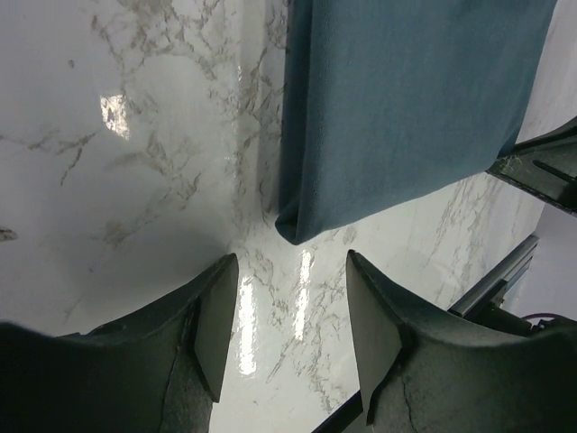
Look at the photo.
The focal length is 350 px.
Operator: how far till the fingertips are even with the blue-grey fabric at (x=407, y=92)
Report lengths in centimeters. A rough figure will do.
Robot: 8
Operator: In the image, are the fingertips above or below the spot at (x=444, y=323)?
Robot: above
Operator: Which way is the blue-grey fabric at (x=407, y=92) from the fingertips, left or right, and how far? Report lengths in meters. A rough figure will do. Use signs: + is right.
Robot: 0.06
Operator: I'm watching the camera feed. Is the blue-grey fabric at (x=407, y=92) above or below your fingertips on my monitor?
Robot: above
